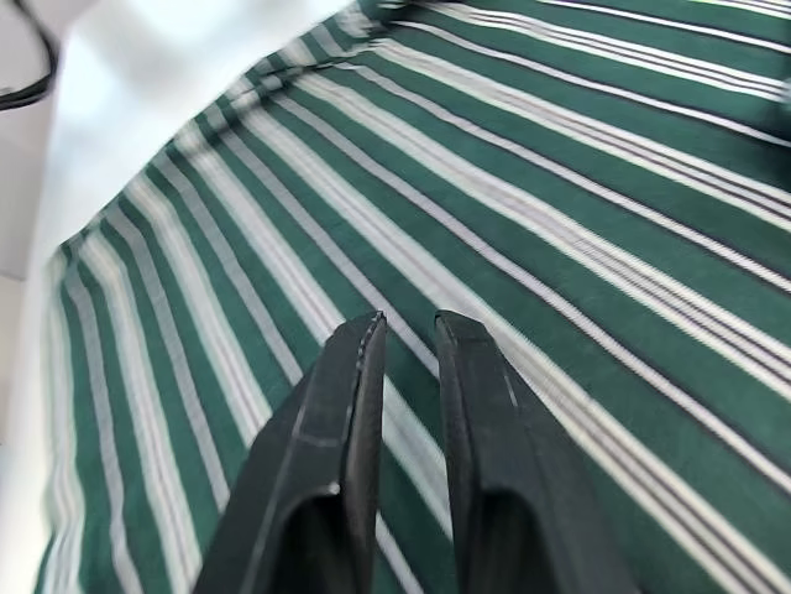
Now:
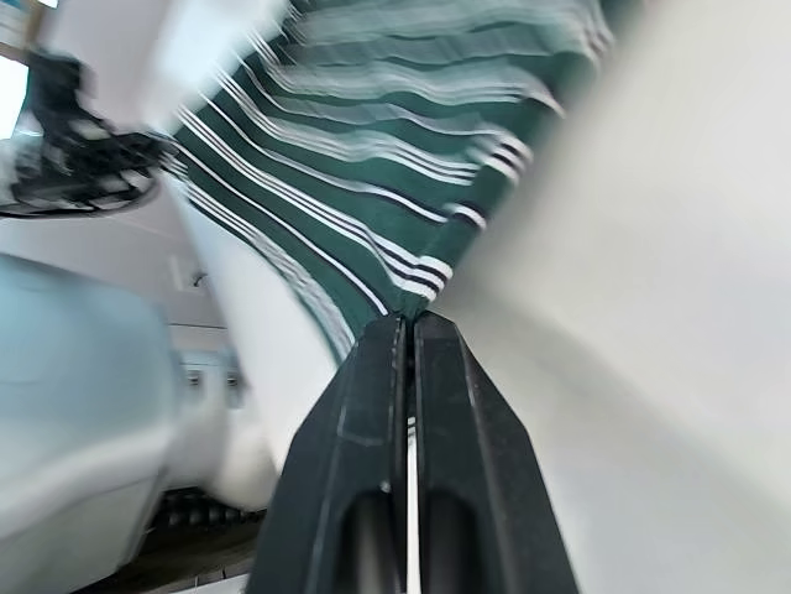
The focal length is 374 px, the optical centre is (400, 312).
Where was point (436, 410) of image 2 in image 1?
on the gripper
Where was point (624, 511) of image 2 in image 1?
out of view
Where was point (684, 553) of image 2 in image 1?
out of view
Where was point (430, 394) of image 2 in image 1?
on the gripper
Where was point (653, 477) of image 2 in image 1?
out of view
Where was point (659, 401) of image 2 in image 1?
out of view
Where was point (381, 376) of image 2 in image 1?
on the gripper
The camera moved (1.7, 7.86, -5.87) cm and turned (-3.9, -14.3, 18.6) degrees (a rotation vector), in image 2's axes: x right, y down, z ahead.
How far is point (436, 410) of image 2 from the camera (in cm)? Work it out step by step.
In image 1: it moves with the camera, so can't triangulate
Depth: about 6.2 cm
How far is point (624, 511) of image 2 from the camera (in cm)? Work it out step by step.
In image 1: out of view, so can't triangulate
Depth: about 9.8 cm
